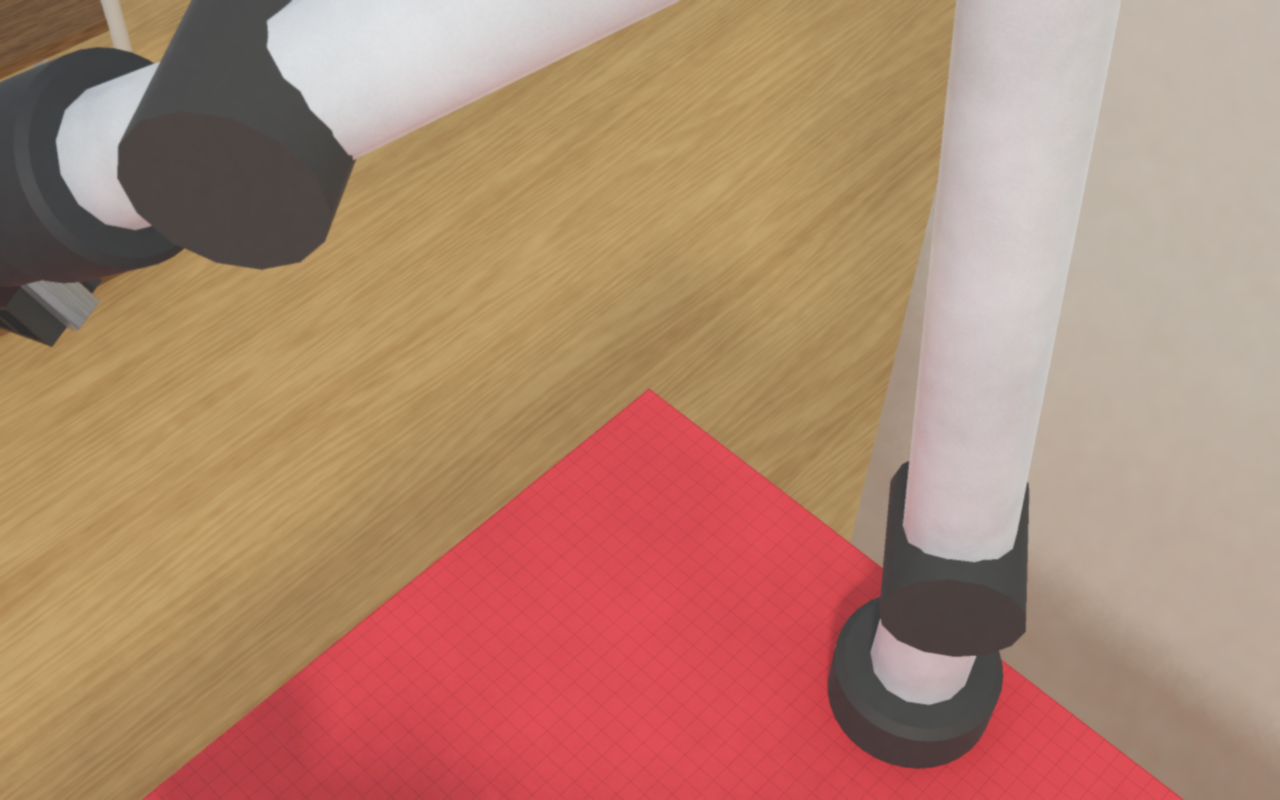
<question>When you look at this photo, can you tell me which of the two, the point at (424, 90) or the point at (912, 643), is positioned farther away from the camera that took it? Reply in plain English.</question>
<answer>Between the point at (424, 90) and the point at (912, 643), the more distant from the lens is the point at (912, 643).</answer>
<question>Depth estimate for the point at (879, 549), please. Reply in plain English.</question>
<answer>Seen from the camera, the point at (879, 549) lies at a depth of 135.2 cm.</answer>
<question>the depth at the point at (968, 718)? Reply in plain English.</question>
<answer>The point at (968, 718) appears at a camera distance of 73.0 cm.</answer>
<question>How far from the camera would you say the point at (1193, 574) is? Reply in plain English.</question>
<answer>The point at (1193, 574) has a depth from the camera of 109.4 cm.</answer>
